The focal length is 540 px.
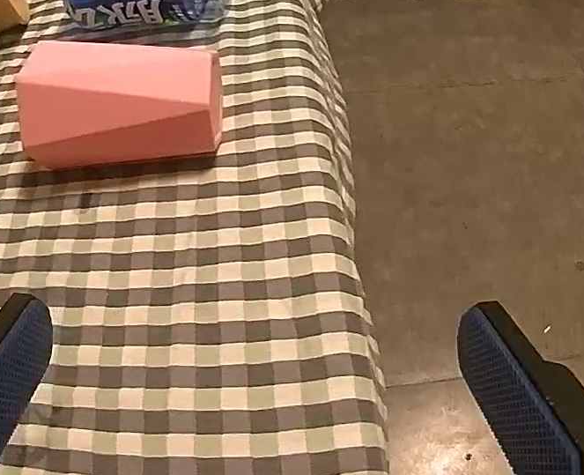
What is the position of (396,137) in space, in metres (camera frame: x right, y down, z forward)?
(0.197, -0.183, 0.989)

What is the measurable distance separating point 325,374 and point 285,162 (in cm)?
11.1

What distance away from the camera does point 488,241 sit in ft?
2.758

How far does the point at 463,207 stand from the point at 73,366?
780mm

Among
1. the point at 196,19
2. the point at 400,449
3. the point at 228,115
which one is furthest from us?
the point at 400,449

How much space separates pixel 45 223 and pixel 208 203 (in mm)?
86

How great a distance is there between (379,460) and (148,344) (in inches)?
4.01

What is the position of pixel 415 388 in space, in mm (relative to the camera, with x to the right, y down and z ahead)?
(170, 211, 720)

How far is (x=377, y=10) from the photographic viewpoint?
123.6 centimetres

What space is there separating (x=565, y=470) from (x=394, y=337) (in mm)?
713

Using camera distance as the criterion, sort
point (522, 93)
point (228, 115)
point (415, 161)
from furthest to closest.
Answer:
point (522, 93) > point (415, 161) > point (228, 115)

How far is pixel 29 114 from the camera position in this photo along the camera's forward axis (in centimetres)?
23.4

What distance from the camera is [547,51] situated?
110.8 centimetres

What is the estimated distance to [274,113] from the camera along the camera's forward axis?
289 millimetres

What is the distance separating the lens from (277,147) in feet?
0.899

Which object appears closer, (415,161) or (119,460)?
(119,460)

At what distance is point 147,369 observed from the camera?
0.686 feet

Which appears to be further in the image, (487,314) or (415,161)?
(415,161)

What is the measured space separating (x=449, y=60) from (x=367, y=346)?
1035 millimetres

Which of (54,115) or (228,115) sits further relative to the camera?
(228,115)

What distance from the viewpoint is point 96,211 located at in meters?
0.257

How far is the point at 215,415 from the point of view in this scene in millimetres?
197

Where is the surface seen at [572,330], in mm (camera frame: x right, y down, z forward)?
(421, 152, 736)
